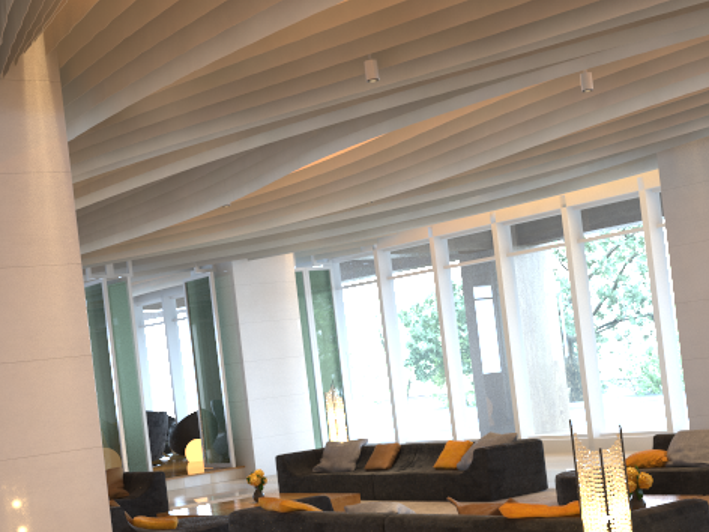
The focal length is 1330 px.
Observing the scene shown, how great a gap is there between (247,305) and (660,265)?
22.0 feet

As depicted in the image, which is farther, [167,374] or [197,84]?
[167,374]

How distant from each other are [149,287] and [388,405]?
5824 mm

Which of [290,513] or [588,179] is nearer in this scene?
[290,513]

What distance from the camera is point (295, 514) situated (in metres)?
9.52

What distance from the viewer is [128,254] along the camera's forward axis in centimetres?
1870

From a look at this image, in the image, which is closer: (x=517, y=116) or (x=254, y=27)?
(x=254, y=27)

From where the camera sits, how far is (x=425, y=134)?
45.4ft

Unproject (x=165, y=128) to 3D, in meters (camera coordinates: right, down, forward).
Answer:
(-1.48, -1.08, 10.48)

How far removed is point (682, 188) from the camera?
14876 millimetres

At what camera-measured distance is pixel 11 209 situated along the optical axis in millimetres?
8694

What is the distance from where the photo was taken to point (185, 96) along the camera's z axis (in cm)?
1008

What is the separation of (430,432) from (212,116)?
497 inches

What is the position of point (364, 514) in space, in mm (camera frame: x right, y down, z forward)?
(67, 1683, 8960)

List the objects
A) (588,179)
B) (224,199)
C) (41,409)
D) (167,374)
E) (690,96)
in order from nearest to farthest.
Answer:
(41,409) < (690,96) < (224,199) < (588,179) < (167,374)

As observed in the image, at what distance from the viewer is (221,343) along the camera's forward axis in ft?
71.5

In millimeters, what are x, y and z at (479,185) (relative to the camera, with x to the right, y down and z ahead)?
(1459, -932, 15937)

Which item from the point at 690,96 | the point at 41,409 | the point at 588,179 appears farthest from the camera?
the point at 588,179

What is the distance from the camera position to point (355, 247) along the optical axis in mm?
22623

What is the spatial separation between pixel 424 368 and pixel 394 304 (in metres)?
1.26

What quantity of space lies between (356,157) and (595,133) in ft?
8.32

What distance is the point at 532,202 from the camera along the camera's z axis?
19813mm

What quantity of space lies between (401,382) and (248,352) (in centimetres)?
275
